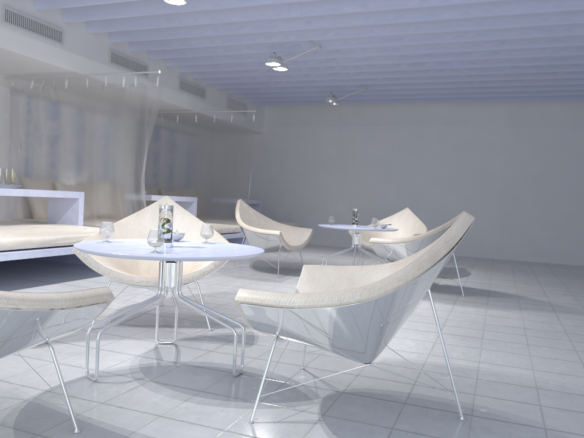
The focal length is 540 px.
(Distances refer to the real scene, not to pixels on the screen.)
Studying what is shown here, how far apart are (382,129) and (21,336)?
8.36 metres

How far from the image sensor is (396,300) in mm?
1720

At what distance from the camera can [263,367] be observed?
247 cm

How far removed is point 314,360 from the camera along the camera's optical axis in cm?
261

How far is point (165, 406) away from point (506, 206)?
775 centimetres

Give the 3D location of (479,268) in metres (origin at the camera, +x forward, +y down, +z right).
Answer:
(7.09, 0.65, 2.47)

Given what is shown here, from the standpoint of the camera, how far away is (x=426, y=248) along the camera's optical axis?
2.21 metres

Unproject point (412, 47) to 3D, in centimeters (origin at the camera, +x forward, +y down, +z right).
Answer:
(592, -189, 133)

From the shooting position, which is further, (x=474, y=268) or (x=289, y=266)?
(x=474, y=268)

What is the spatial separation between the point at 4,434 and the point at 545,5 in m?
4.79

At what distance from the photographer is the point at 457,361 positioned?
8.94 feet

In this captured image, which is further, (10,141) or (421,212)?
(421,212)

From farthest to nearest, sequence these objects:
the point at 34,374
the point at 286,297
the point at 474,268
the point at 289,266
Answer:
the point at 474,268
the point at 289,266
the point at 34,374
the point at 286,297

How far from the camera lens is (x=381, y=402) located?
2.10 metres

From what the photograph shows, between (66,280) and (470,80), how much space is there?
17.8 ft

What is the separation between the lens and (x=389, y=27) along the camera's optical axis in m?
5.31

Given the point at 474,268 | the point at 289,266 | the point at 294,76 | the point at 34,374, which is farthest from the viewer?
the point at 294,76

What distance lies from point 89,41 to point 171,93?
61.9 inches

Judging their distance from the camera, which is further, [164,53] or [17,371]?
[164,53]

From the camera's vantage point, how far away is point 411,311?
76.3 inches

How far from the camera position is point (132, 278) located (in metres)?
2.98

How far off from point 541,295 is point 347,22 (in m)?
3.15

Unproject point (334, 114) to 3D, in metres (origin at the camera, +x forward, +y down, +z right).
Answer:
(9.63, -1.87, 0.76)
